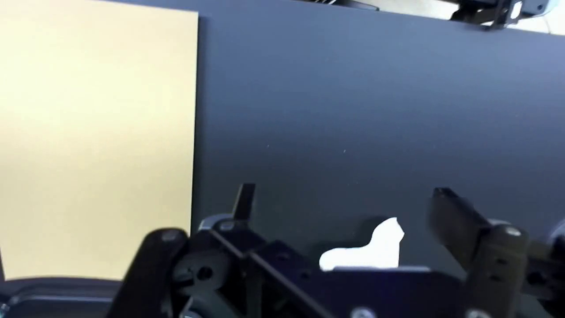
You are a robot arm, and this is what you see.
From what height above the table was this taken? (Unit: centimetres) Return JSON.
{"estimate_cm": 49.5}

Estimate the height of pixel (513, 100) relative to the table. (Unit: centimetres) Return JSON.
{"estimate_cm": 0.0}

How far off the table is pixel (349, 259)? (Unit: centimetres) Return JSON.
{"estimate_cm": 5.7}

